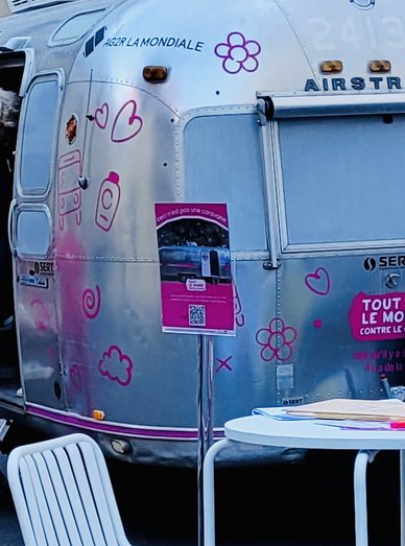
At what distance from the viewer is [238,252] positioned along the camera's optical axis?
27.5 ft

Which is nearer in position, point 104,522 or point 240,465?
point 104,522

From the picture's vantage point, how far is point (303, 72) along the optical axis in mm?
8594

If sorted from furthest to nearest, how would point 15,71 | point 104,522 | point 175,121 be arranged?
point 15,71 → point 175,121 → point 104,522

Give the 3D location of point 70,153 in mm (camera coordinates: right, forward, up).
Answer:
(-675, 8940, 607)

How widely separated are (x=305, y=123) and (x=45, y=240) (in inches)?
61.9

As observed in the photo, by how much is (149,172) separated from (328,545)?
212 cm

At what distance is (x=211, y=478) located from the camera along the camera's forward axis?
504 centimetres

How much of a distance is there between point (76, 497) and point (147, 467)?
3.29 meters

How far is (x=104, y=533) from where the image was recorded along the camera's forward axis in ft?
17.8

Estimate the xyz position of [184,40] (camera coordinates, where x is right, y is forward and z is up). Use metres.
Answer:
(-0.09, 8.54, 1.14)

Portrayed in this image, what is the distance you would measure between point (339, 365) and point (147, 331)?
3.12 ft

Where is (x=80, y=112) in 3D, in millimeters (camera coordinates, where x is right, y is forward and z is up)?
(-616, 8848, 813)

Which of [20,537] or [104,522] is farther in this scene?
[20,537]

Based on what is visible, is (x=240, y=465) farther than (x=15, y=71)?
No

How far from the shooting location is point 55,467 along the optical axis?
17.4 feet

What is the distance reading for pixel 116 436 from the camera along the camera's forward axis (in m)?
8.67

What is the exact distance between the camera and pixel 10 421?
10.1m

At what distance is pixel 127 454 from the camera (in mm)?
8663

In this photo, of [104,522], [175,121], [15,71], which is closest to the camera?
[104,522]

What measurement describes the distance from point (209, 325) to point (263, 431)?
2.48m

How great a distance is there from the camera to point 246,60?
335 inches

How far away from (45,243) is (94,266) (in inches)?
22.7
